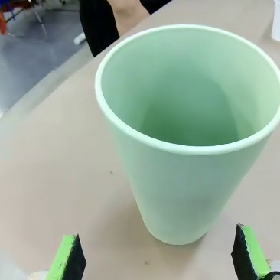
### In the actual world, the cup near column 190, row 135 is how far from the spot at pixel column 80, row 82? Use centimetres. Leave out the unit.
20.9

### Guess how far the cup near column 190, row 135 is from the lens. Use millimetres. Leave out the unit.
207

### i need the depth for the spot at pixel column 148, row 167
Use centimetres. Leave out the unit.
11.5

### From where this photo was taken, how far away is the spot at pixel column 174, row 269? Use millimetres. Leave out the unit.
214

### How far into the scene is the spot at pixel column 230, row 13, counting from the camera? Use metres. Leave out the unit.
0.457

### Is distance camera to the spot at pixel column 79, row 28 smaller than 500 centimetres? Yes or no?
Yes.

